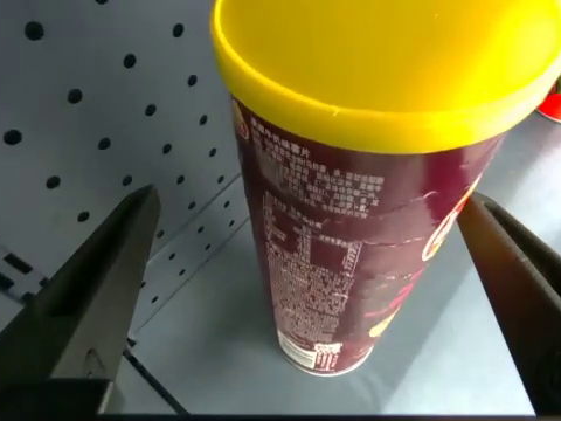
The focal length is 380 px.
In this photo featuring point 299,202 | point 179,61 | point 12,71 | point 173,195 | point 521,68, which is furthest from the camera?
point 173,195

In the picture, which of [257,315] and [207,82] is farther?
[257,315]

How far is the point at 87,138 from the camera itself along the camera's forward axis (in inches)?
6.33

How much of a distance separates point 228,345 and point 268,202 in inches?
6.96

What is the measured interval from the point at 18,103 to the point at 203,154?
0.103m

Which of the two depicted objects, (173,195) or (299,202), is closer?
(299,202)

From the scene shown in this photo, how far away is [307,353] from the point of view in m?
0.177

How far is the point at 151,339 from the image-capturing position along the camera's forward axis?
0.247 m

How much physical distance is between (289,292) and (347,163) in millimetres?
69

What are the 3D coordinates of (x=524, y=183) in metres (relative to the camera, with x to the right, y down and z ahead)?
(0.193, -0.022, 0.303)

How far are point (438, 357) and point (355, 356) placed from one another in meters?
0.078

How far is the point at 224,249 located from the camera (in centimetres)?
28.3

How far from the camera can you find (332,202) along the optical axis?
0.079 m

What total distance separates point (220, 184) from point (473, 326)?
185mm

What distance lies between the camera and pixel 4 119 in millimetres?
133

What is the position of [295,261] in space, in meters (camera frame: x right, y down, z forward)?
(0.004, 0.014, 0.107)

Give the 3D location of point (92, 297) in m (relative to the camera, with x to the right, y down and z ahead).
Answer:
(-0.039, 0.018, 0.079)

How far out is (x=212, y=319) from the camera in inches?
9.96

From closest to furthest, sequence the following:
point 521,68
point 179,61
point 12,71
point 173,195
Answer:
point 521,68 < point 12,71 < point 179,61 < point 173,195

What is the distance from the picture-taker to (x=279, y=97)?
6.3 cm

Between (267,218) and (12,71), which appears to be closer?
(267,218)

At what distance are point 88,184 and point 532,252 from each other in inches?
6.63

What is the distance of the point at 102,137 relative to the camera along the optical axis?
16.7cm
